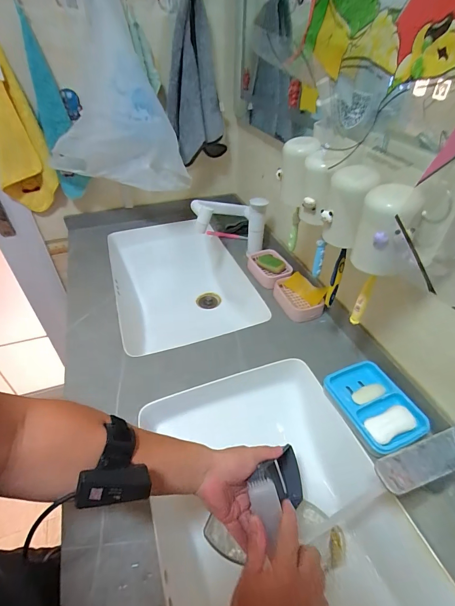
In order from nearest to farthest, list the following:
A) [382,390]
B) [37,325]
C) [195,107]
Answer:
1. [382,390]
2. [195,107]
3. [37,325]

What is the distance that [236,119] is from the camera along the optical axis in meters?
0.918

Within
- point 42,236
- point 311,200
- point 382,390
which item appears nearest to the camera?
point 311,200

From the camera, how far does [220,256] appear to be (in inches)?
39.04

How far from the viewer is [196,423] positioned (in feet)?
2.012

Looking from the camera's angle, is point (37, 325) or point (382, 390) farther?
point (37, 325)

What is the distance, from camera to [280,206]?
2.934ft

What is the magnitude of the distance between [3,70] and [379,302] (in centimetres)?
101.2

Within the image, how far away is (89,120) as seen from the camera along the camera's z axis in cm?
77.3

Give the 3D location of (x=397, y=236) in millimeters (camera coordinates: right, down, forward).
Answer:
(197, -77, 358)

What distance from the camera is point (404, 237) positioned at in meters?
0.354

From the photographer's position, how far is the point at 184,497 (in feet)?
1.793

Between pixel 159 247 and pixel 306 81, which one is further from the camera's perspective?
pixel 159 247

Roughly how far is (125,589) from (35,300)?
3.457 ft

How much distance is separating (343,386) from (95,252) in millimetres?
844

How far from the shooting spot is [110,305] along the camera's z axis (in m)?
0.757

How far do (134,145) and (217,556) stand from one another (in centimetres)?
87.2

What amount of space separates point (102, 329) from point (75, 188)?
46.3 centimetres

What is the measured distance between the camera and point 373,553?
526 millimetres

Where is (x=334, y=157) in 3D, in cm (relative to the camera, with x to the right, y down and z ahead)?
(15.0, -20.3, 43.3)

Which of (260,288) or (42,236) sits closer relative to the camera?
(260,288)

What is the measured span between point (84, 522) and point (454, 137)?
2.030ft

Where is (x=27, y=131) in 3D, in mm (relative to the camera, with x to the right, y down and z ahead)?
(-516, -443, 799)
